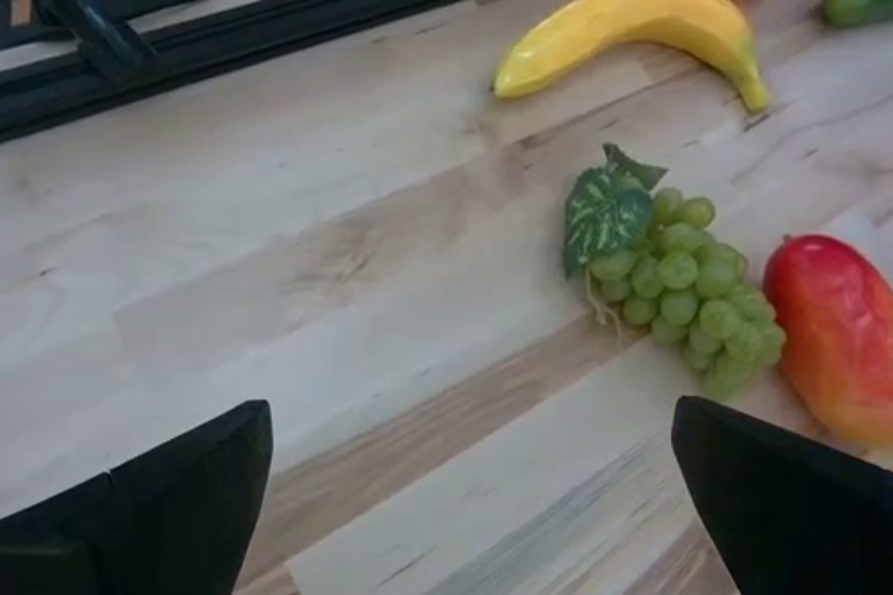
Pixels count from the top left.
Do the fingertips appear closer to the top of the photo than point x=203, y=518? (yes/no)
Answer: yes
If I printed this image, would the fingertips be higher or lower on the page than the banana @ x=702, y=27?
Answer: lower
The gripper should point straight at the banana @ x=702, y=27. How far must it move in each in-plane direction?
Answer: right 0.164 m; up 0.109 m
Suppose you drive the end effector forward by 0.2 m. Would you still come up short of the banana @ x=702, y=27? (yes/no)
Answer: yes
